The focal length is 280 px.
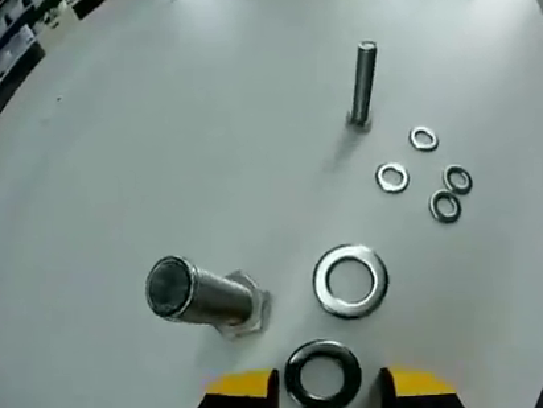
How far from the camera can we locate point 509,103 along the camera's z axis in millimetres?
157

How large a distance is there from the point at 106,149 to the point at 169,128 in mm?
68

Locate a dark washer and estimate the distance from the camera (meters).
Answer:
[323,375], 0.111 meters

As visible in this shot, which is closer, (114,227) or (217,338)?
(217,338)

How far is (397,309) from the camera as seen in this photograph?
117 mm

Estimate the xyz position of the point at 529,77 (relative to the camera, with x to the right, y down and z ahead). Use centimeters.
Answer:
(24.2, -14.6, 16.9)

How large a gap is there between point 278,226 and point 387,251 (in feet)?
0.192

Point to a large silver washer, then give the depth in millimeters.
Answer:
(350,281), 128 millimeters

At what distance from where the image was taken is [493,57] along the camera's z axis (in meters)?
0.185

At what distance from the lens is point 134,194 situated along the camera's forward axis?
0.594ft

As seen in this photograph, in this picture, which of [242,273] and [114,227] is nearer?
[242,273]

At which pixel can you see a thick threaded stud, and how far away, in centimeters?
(202, 292), 7.8 centimeters

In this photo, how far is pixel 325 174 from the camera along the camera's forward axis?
0.156 meters

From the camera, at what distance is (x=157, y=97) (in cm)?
22.5

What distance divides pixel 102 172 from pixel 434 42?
0.310 metres

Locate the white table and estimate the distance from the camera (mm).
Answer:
(149,123), 210 mm

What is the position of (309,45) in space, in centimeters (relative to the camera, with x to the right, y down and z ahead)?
(2.6, -14.0, 21.6)

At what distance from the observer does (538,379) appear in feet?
0.250

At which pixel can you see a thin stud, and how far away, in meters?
(362, 81), 0.130 meters

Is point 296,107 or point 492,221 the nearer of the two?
point 492,221

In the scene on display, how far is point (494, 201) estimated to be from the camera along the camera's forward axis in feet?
0.419

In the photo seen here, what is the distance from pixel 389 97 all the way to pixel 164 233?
17.2 cm
